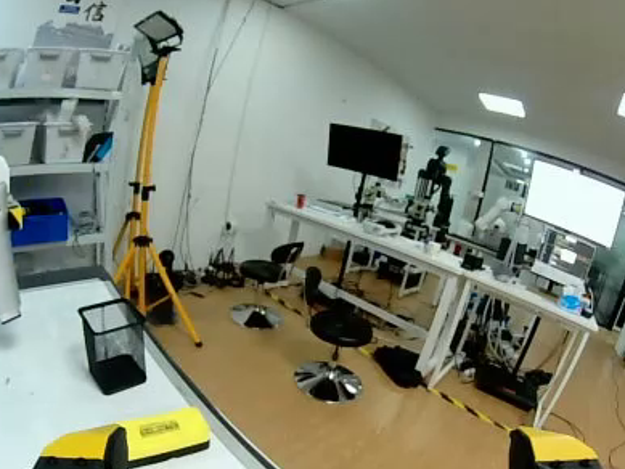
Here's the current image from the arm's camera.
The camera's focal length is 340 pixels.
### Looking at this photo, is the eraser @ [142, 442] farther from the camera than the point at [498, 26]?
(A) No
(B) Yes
A

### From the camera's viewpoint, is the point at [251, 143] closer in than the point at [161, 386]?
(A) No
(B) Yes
A

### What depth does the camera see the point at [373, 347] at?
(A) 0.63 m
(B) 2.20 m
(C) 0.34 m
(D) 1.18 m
B

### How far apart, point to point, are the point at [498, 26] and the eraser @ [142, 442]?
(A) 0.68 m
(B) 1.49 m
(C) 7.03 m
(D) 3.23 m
D

